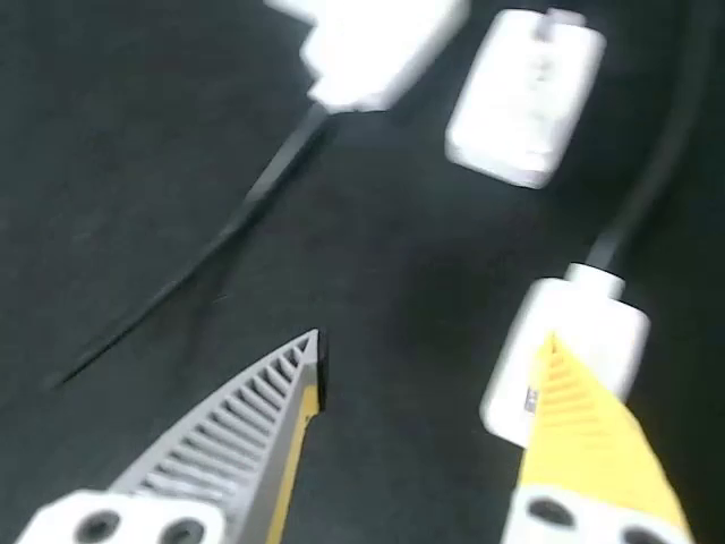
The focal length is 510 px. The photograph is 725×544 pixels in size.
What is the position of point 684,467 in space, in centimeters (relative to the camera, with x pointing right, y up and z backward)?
(10.1, -6.1, -15.5)

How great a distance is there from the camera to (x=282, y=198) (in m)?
0.18

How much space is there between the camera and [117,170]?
196 mm

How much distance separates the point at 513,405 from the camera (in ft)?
0.53

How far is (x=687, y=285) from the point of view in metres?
0.16

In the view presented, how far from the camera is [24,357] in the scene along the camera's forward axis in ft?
0.63

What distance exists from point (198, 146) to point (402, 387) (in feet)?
0.38

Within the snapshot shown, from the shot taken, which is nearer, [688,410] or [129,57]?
[688,410]

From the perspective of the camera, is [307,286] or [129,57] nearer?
[307,286]

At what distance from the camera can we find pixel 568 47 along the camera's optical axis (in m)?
0.16

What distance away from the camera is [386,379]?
0.17 meters

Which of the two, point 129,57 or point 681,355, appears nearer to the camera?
point 681,355

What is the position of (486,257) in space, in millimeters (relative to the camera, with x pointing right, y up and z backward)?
(45, 3, -172)

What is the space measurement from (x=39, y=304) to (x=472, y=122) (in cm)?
16.8

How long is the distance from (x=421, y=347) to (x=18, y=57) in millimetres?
198

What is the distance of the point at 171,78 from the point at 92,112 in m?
0.03

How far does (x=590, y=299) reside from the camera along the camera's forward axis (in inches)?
6.33

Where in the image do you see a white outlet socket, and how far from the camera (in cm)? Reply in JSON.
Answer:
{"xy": [595, 316], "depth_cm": 15.9}
